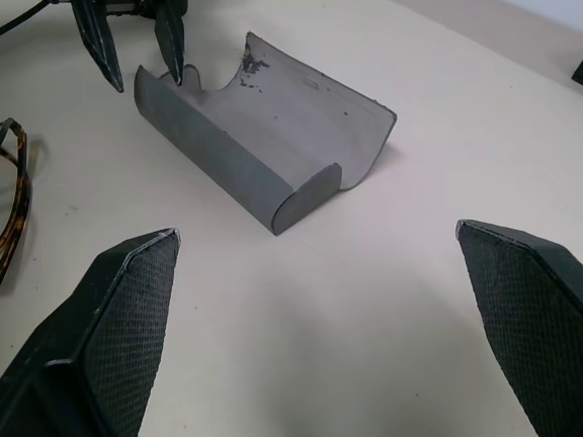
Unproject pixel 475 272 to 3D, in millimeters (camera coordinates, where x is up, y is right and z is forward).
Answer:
(-13, 43, 94)

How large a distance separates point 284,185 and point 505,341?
0.155m

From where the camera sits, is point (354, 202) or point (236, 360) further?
point (354, 202)

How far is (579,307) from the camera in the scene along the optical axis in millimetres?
62

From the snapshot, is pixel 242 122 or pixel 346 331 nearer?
pixel 346 331

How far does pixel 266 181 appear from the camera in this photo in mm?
226

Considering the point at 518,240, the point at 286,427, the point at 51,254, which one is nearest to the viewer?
the point at 518,240

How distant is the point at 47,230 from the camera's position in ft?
0.715

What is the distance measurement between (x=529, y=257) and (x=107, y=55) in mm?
267

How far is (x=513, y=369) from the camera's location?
79 mm

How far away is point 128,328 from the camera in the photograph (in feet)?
0.227

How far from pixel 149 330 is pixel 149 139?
0.753 feet

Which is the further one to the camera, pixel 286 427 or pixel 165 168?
pixel 165 168

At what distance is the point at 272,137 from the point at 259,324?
0.498 ft

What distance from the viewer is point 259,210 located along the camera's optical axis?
0.232m

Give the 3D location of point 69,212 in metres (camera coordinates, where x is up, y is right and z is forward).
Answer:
(0.003, -0.129, 0.228)

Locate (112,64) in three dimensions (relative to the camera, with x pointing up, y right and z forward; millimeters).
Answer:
(101, -116, 255)

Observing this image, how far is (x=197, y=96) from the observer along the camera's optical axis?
31.4cm

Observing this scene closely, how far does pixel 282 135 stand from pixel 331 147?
3.7 cm

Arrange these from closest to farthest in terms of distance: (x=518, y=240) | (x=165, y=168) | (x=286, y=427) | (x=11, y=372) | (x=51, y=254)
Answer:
(x=11, y=372) → (x=518, y=240) → (x=286, y=427) → (x=51, y=254) → (x=165, y=168)

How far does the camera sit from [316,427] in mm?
160

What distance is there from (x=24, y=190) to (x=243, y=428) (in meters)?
0.186

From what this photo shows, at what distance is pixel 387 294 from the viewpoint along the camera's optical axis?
0.210 m
